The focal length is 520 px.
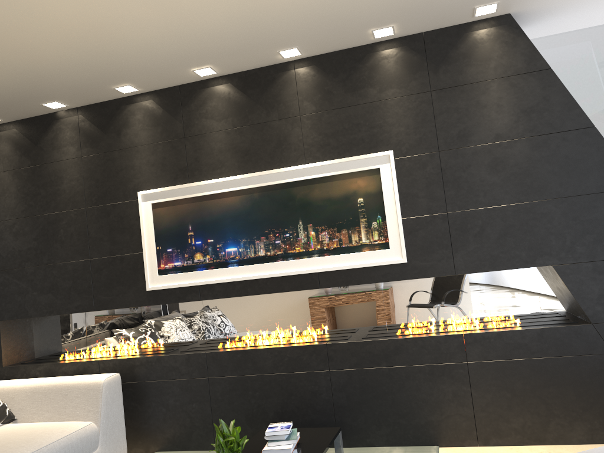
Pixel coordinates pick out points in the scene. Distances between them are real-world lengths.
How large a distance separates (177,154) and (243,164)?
1.89 feet

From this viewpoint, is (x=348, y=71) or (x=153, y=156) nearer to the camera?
(x=348, y=71)

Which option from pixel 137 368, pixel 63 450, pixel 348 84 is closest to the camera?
pixel 63 450

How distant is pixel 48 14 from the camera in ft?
9.61

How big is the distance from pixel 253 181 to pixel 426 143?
132 cm

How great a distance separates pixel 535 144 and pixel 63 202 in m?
3.74

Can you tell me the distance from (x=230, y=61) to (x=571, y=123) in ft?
7.90

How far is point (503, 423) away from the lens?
3492mm

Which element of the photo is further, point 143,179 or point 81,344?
point 81,344

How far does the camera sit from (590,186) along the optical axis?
3414 mm

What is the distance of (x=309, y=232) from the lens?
12.7 ft

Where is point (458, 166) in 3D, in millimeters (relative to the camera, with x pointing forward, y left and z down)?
(3635, -1084, -420)

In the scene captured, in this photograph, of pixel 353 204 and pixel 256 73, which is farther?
pixel 256 73

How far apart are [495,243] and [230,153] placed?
2058mm

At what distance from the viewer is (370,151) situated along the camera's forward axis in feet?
12.5

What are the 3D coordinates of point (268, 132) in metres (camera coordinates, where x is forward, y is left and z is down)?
(4.01, 0.26, -0.72)

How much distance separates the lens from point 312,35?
11.7ft

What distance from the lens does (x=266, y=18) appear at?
327 cm

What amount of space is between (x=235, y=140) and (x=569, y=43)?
288 centimetres

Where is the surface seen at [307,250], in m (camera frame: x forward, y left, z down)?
(3.88, -0.04, 0.18)

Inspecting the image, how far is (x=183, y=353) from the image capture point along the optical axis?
4136 millimetres

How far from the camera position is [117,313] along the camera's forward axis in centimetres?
471

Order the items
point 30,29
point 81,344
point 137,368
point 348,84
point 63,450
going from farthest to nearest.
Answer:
point 81,344, point 137,368, point 348,84, point 63,450, point 30,29
